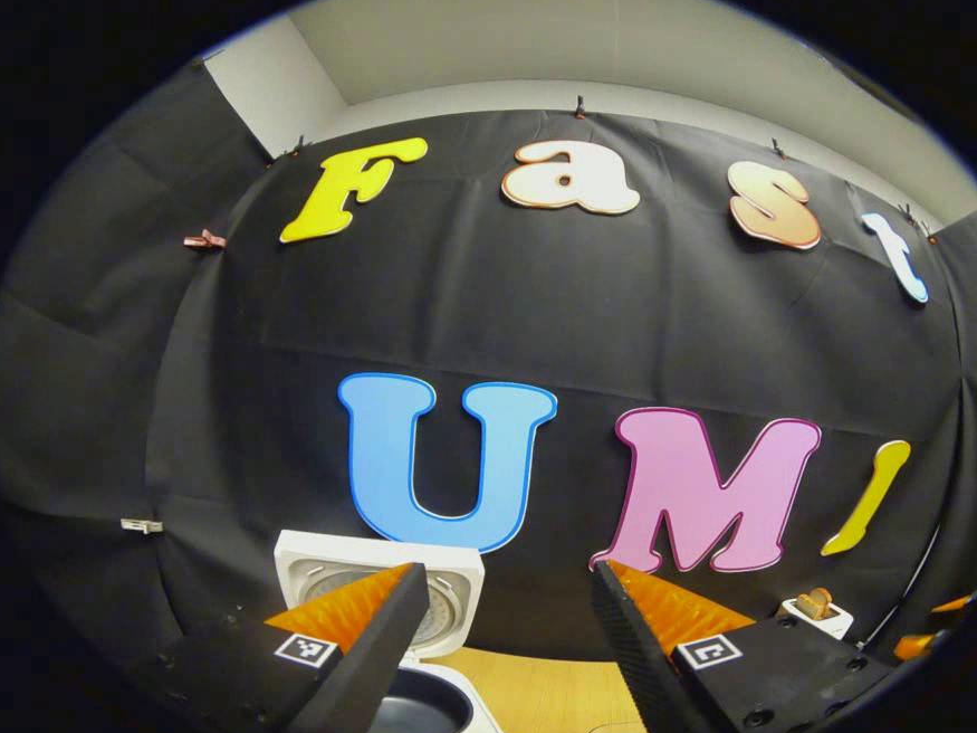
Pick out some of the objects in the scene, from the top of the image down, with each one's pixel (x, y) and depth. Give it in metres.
yellow letter F: [365, 172], 0.556 m
blue letter U: [384, 410], 0.509 m
pink letter M: [674, 476], 0.455 m

